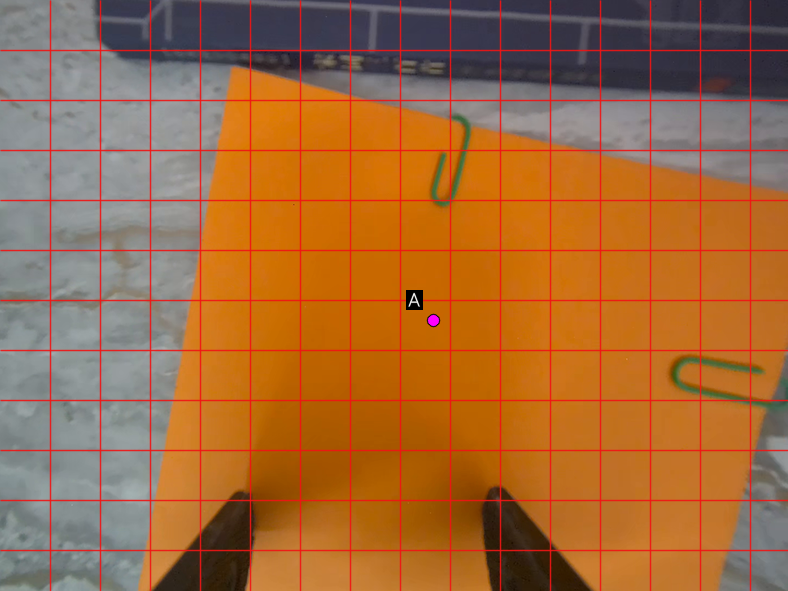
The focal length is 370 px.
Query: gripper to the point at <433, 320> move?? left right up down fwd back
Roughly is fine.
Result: Right: 15 millimetres / up: 44 millimetres / forward: 17 millimetres
